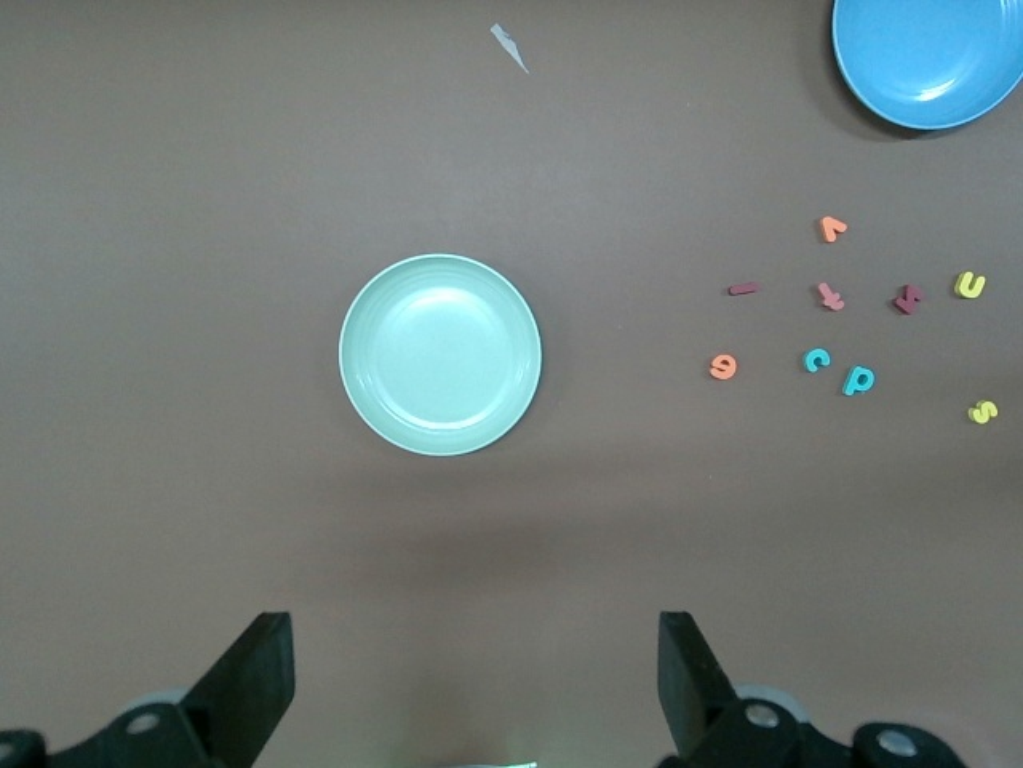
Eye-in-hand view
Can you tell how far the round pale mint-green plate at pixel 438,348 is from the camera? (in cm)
Roughly 62.2 centimetres.

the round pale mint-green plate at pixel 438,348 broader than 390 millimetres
no

